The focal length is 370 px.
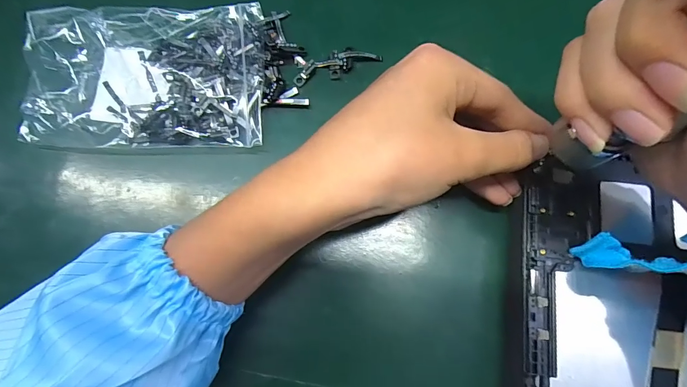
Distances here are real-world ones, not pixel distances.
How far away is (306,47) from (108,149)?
0.137 meters

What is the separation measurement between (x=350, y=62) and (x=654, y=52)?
0.154 meters

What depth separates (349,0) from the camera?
0.247m

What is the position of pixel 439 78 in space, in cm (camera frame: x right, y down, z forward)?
(4.1, -5.0, 16.4)

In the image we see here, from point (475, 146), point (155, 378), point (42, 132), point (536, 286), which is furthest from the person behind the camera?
point (42, 132)

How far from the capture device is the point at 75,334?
0.405 feet

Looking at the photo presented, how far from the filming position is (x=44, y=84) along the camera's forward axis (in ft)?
0.686

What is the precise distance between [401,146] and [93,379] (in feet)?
0.455

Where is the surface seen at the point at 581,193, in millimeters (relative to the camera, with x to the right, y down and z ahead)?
(124, 0, 201)

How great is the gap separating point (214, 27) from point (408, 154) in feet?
0.509

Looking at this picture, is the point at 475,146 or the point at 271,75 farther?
the point at 271,75

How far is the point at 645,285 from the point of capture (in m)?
0.191

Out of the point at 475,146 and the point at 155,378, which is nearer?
the point at 155,378

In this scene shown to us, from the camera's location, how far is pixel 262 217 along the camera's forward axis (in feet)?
0.470

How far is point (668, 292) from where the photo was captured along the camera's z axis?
19.2cm

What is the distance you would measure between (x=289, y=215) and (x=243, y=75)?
0.111 m

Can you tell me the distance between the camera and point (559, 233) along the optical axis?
7.71 inches

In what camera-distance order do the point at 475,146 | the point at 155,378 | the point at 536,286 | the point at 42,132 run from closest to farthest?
the point at 155,378, the point at 475,146, the point at 536,286, the point at 42,132

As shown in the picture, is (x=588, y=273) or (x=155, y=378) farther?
(x=588, y=273)

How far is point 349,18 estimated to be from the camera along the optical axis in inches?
9.60

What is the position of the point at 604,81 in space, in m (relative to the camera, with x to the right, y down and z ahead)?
(0.087, -0.037, 0.128)

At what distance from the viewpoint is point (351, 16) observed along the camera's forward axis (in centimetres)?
24.5

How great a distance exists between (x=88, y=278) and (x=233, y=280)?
52 millimetres
